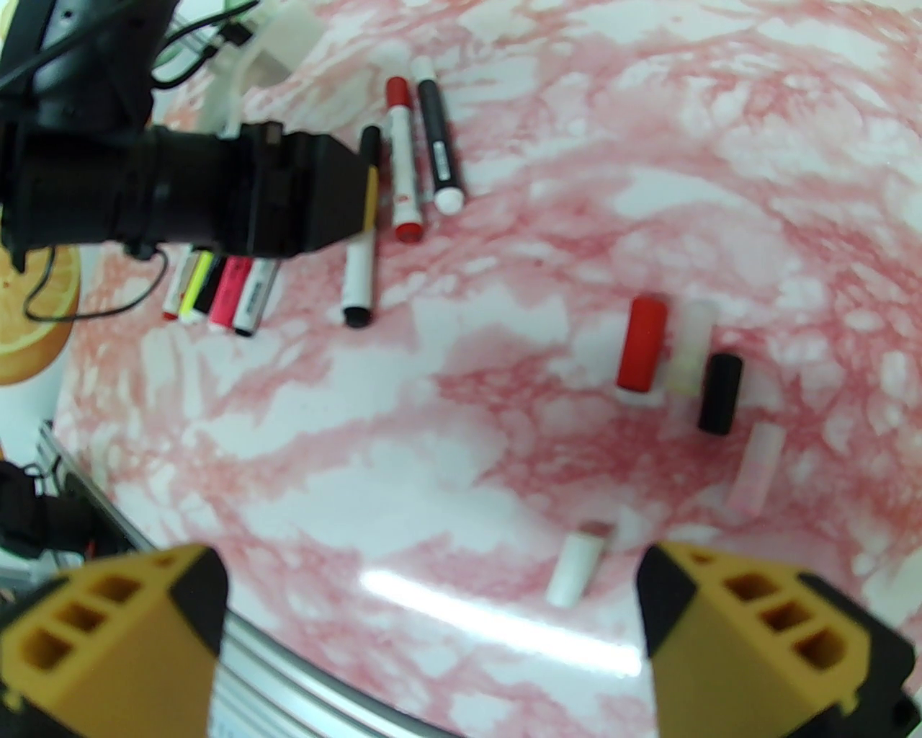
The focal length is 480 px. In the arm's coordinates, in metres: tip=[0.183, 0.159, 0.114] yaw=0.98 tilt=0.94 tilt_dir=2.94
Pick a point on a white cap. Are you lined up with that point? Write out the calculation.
White cap: at (574, 570)
Spot straight below the gripper: (562, 550)
Error right in the picture ~ 0.005 m
Error up in the picture ~ -0.009 m
Picture right, in the arm's axes = (cos(yaw), sin(yaw)) = (cos(0.98), sin(0.98)) = (0.557, 0.830)
Picture up, in the arm's axes = (-sin(yaw), cos(yaw)) = (-0.830, 0.557)
Move = error right * picture right + error up * picture up = 0.005 * (0.557, 0.830) + (-0.009) * (-0.830, 0.557) = (0.010, -0.001) m
New position = tip + move = (0.183, 0.159) + (0.010, -0.001) = (0.193, 0.158) m
Distance to move = sqrt(0.010**2 + (-0.001)**2) = 0.010 m
Lined up (within 0.02 m)? 0.010 < 0.02, so yes
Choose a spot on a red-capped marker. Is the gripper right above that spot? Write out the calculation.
Red-capped marker: at (645, 336)
Spot straight below the gripper: (562, 550)
Error right in the picture ~ 0.044 m
Error up in the picture ~ 0.082 m
Picture right, in the arm's axes = (cos(yaw), sin(yaw)) = (cos(0.98), sin(0.98)) = (0.557, 0.830)
Picture up, in the arm's axes = (-sin(yaw), cos(yaw)) = (-0.830, 0.557)
Move = error right * picture right + error up * picture up = 0.044 * (0.557, 0.830) + 0.082 * (-0.830, 0.557) = (-0.044, 0.082) m
New position = tip + move = (0.183, 0.159) + (-0.044, 0.082) = (0.139, 0.241) m
Distance to move = sqrt((-0.044)**2 + 0.082**2) = 0.093 m
Lined up (within 0.02 m)? 0.093 >= 0.02, so no
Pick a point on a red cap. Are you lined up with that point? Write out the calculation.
Red cap: at (398, 91)
Spot straight below the gripper: (562, 550)
Error right in the picture ~ -0.074 m
Error up in the picture ~ 0.289 m
Picture right, in the arm's axes = (cos(yaw), sin(yaw)) = (cos(0.98), sin(0.98)) = (0.557, 0.830)
Picture up, in the arm's axes = (-sin(yaw), cos(yaw)) = (-0.830, 0.557)
Move = error right * picture right + error up * picture up = -0.074 * (0.557, 0.830) + 0.289 * (-0.830, 0.557) = (-0.281, 0.100) m
New position = tip + move = (0.183, 0.159) + (-0.281, 0.100) = (-0.098, 0.259) m
Distance to move = sqrt((-0.281)**2 + 0.100**2) = 0.298 m
Lined up (within 0.02 m)? 0.298 >= 0.02, so no
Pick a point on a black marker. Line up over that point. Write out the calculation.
Black marker: at (449, 196)
Spot straight below the gripper: (562, 550)
Error right in the picture ~ -0.041 m
Error up in the picture ~ 0.180 m
Picture right, in the arm's axes = (cos(yaw), sin(yaw)) = (cos(0.98), sin(0.98)) = (0.557, 0.830)
Picture up, in the arm's axes = (-sin(yaw), cos(yaw)) = (-0.830, 0.557)
Move = error right * picture right + error up * picture up = -0.041 * (0.557, 0.830) + 0.180 * (-0.830, 0.557) = (-0.172, 0.066) m
New position = tip + move = (0.183, 0.159) + (-0.172, 0.066) = (0.011, 0.225) m
Distance to move = sqrt((-0.172)**2 + 0.066**2) = 0.184 m
Lined up to begin with (within 0.02 m)? 0.184 >= 0.02, so no
